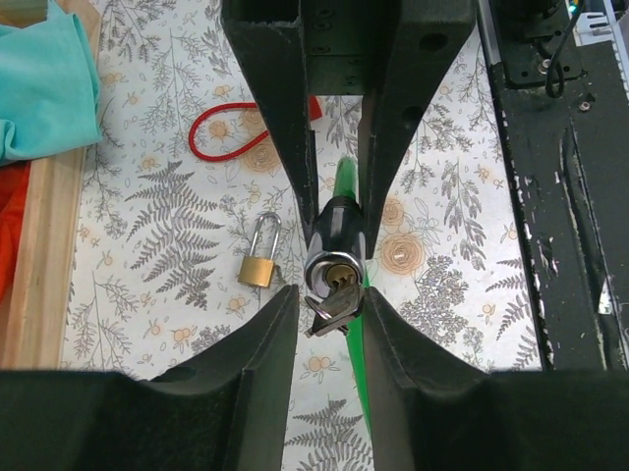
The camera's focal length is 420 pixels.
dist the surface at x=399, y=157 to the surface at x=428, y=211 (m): 0.244
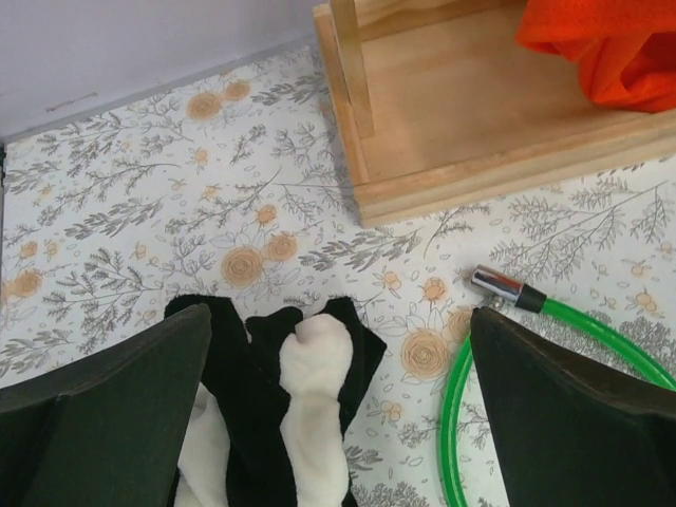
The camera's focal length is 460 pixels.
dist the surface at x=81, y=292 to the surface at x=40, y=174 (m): 0.163
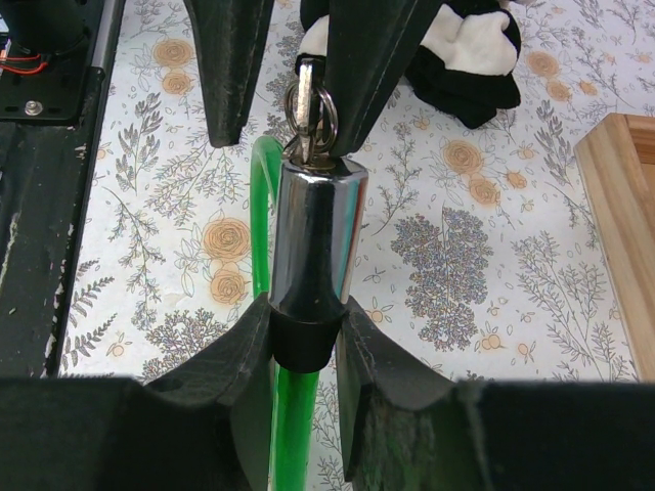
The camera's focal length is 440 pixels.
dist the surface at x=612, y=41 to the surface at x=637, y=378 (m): 0.407
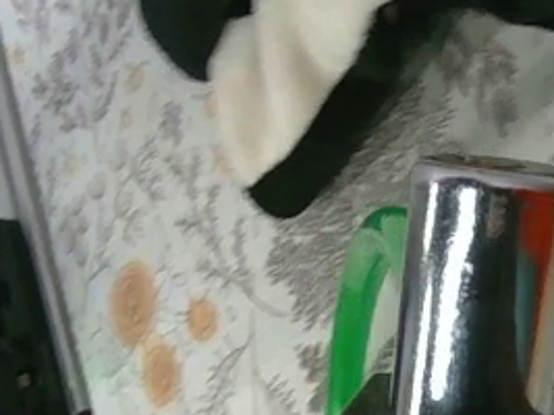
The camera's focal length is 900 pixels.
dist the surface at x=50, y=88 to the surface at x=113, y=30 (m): 0.064
